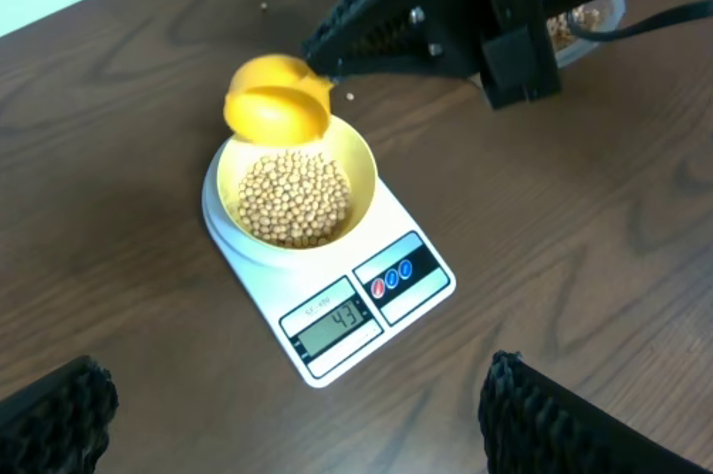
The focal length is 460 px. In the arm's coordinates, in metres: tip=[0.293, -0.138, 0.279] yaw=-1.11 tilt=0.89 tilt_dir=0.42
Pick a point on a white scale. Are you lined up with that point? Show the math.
White scale: at (337, 302)
Where the gripper would land if it went straight down: (283, 422)
Error right in the picture ~ 0.041 m
Error up in the picture ~ 0.089 m
Picture right, in the arm's axes = (cos(yaw), sin(yaw)) = (cos(-1.11), sin(-1.11)) = (0.445, -0.896)
Picture up, in the arm's axes = (-sin(yaw), cos(yaw)) = (0.896, 0.445)
Move = error right * picture right + error up * picture up = 0.041 * (0.445, -0.896) + 0.089 * (0.896, 0.445) = (0.098, 0.003) m
Goal = tip + move = (0.293, -0.138) + (0.098, 0.003) = (0.391, -0.135) m
Distance to move = sqrt(0.098**2 + 0.003**2) = 0.098 m
Lined up (within 0.02 m)? 0.098 >= 0.02, so no
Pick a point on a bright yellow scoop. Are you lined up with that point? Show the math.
Bright yellow scoop: at (277, 97)
Where the gripper would land if it went straight down: (283, 422)
Error right in the picture ~ -0.009 m
Error up in the picture ~ 0.177 m
Picture right, in the arm's axes = (cos(yaw), sin(yaw)) = (cos(-1.11), sin(-1.11)) = (0.445, -0.896)
Picture up, in the arm's axes = (-sin(yaw), cos(yaw)) = (0.896, 0.445)
Move = error right * picture right + error up * picture up = -0.009 * (0.445, -0.896) + 0.177 * (0.896, 0.445) = (0.155, 0.087) m
Goal = tip + move = (0.293, -0.138) + (0.155, 0.087) = (0.448, -0.051) m
Distance to move = sqrt(0.155**2 + 0.087**2) = 0.178 m
Lined up (within 0.02 m)? 0.178 >= 0.02, so no
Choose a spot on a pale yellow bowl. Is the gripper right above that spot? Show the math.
Pale yellow bowl: at (344, 146)
Where the gripper would land if it went straight down: (283, 422)
Error right in the picture ~ 0.043 m
Error up in the picture ~ 0.203 m
Picture right, in the arm's axes = (cos(yaw), sin(yaw)) = (cos(-1.11), sin(-1.11)) = (0.445, -0.896)
Picture up, in the arm's axes = (-sin(yaw), cos(yaw)) = (0.896, 0.445)
Move = error right * picture right + error up * picture up = 0.043 * (0.445, -0.896) + 0.203 * (0.896, 0.445) = (0.201, 0.052) m
Goal = tip + move = (0.293, -0.138) + (0.201, 0.052) = (0.494, -0.086) m
Distance to move = sqrt(0.201**2 + 0.052**2) = 0.208 m
Lined up (within 0.02 m)? 0.208 >= 0.02, so no
